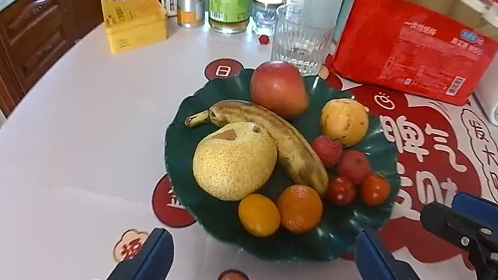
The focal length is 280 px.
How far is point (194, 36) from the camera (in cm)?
43.8
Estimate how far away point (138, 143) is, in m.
0.288
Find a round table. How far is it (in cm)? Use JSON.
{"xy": [80, 125], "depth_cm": 29.4}
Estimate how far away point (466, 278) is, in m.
0.227
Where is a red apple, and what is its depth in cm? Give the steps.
Position in the image: (278, 88)
Endpoints: (250, 90), (305, 90)
Apparent size = 305 - 250 = 55 px
Real size ≈ 5.9 cm
Depth = focal length * real size / apparent size = 280 * 5.9 / 55 = 30.0 cm
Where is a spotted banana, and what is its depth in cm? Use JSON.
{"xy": [285, 143], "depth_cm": 25.8}
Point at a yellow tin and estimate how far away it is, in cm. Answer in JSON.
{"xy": [132, 20], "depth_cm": 37.0}
